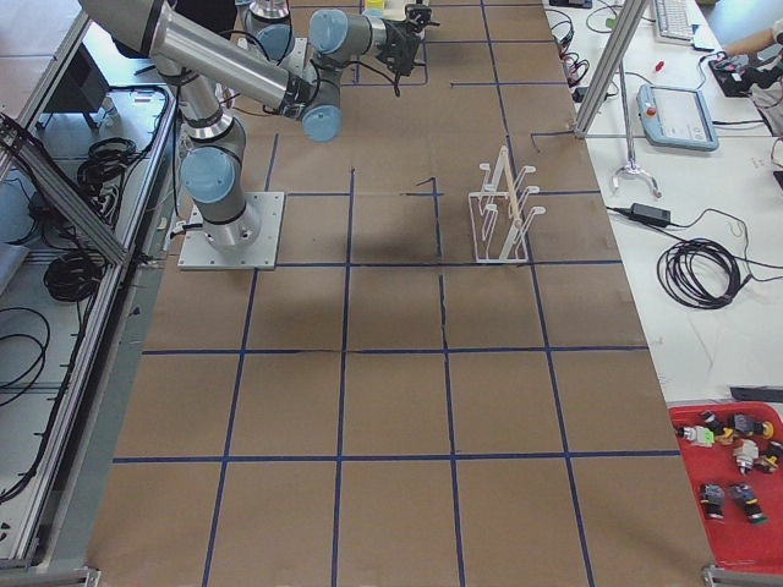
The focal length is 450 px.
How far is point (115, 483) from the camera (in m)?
0.922
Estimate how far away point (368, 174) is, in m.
1.336
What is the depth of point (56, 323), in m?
1.838
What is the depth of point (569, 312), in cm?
110.7
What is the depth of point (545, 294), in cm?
113.1
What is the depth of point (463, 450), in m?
0.949
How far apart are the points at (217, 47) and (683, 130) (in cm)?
143.7
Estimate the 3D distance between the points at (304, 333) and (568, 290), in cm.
66.5
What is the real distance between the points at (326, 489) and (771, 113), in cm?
213.2
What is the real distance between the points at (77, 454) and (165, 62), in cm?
154.2
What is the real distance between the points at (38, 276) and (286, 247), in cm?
141.8
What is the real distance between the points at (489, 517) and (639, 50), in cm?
178.9
